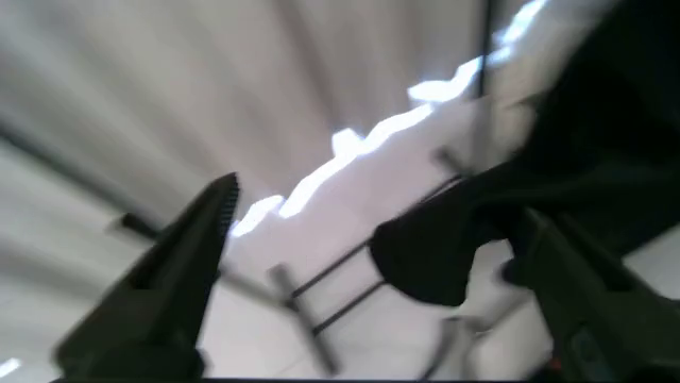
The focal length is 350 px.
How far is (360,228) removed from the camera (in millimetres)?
1209

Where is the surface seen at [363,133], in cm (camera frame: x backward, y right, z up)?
(-128.8, 10.2, 23.1)

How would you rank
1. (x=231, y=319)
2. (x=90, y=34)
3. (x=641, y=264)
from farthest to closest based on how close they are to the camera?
(x=231, y=319), (x=641, y=264), (x=90, y=34)

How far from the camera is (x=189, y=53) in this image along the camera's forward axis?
2.682 feet

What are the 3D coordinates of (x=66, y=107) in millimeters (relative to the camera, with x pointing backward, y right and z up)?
(-765, -598, 196)

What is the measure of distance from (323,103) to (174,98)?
44.3 cm

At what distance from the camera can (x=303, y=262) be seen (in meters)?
1.20

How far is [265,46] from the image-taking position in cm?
90.0

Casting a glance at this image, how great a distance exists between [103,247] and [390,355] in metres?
0.88

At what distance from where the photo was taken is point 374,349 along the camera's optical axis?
1.01 meters

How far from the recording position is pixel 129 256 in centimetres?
107.3

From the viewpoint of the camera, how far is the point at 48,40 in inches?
26.29

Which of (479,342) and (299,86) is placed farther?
(299,86)

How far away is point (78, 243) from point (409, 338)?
960mm

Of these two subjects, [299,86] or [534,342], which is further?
[299,86]

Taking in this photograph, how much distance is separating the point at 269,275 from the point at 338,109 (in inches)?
24.15

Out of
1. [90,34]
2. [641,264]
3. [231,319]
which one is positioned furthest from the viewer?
[231,319]

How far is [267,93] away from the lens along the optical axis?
99.0cm

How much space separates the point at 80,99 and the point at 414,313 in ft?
3.32

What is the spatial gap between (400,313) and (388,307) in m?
0.04

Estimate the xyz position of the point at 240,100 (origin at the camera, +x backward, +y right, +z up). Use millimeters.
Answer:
(-963, -265, 265)

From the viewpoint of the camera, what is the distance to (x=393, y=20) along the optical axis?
103.5cm

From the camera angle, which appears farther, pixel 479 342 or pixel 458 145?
pixel 458 145
